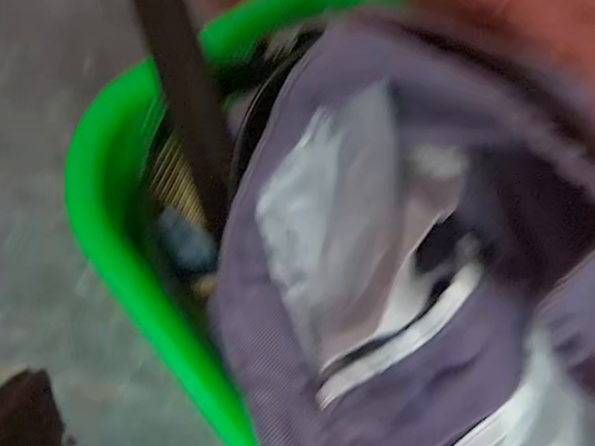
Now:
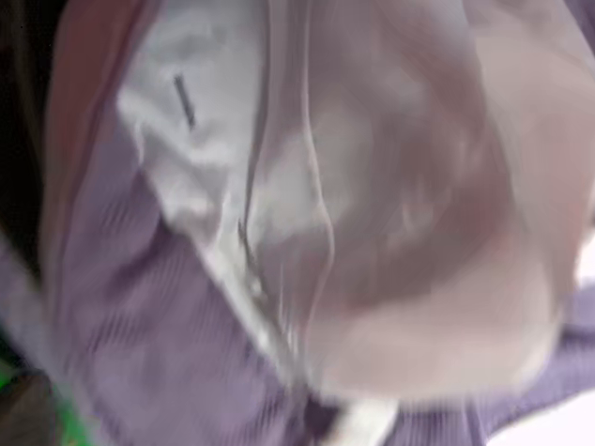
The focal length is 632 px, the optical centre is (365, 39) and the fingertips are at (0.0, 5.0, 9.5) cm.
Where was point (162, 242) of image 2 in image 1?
[266, 277]
